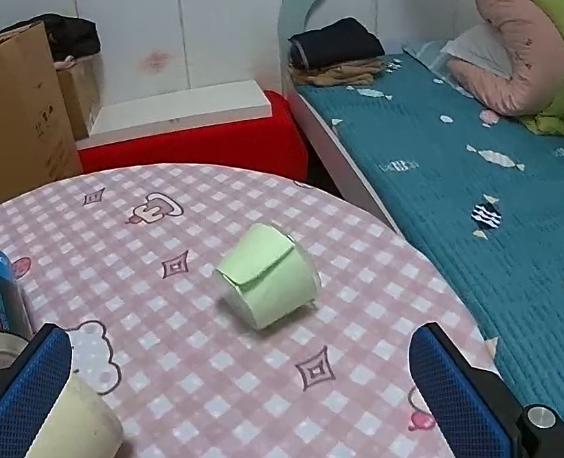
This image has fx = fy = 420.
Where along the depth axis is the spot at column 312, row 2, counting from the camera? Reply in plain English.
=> Depth: 148.4 cm.
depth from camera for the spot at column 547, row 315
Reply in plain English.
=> Maybe 60.3 cm.
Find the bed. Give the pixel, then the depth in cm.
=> column 550, row 206, 83.4 cm
